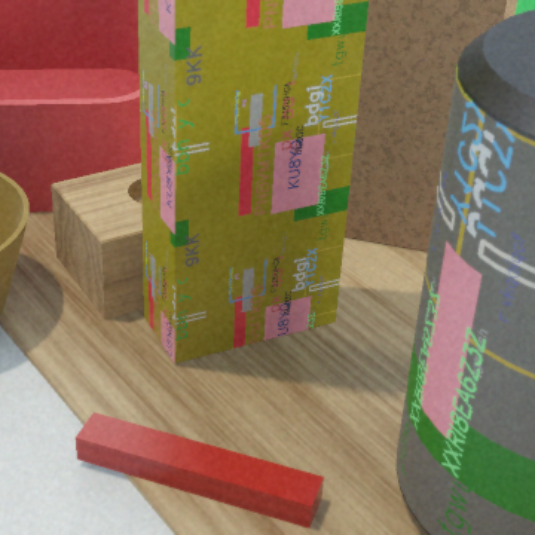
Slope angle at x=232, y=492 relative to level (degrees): 89 degrees
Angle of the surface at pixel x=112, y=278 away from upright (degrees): 0 degrees
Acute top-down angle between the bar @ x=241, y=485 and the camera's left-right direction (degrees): 18 degrees
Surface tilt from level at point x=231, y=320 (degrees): 90 degrees
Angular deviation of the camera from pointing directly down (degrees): 57 degrees
